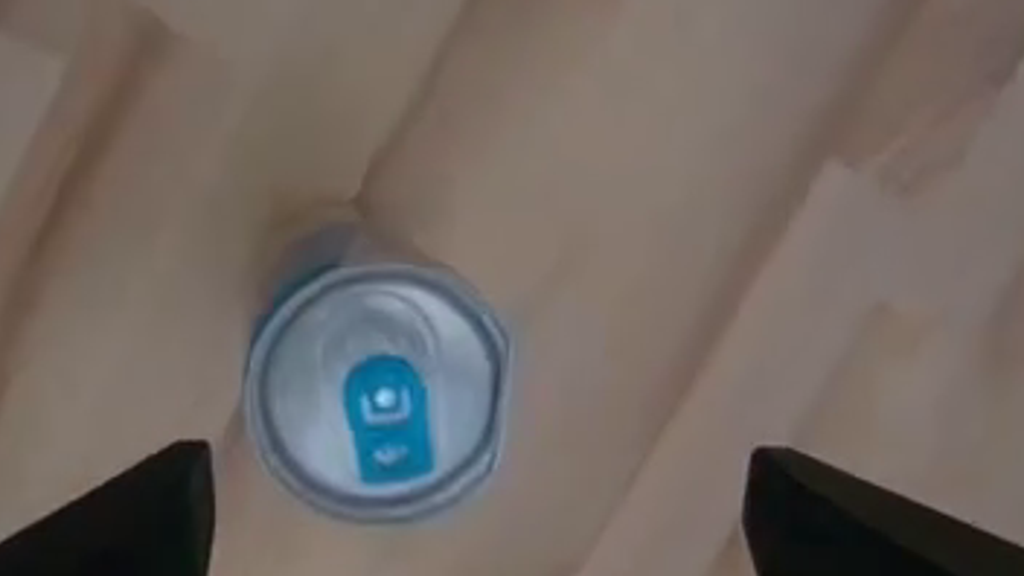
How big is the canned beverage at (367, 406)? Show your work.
True span ~ 5.1 cm
Edges: (317, 507), (438, 265)
Span in the image = sqrt((438 - 317)**2 + (507 - 265)**2) = 271 px
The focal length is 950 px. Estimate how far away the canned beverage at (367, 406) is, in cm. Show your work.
Distance from the camera = focal length * true span / span in the image = 950 * 5.1 / 271 = 17.9 cm
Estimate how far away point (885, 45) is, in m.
0.32
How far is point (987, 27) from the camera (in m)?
0.33
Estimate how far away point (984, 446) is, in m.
0.37
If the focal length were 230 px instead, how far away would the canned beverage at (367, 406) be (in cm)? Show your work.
Distance from the camera = focal length * true span / span in the image = 230 * 5.1 / 271 = 4.3 cm
